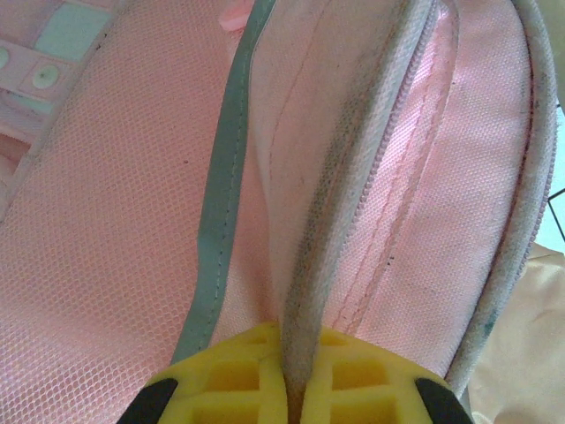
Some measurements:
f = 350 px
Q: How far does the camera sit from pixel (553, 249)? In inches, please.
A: Around 16.3 inches
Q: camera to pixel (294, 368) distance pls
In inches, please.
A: Around 2.8 inches
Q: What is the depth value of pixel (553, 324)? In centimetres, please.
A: Around 39.5 centimetres
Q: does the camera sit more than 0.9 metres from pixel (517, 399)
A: No
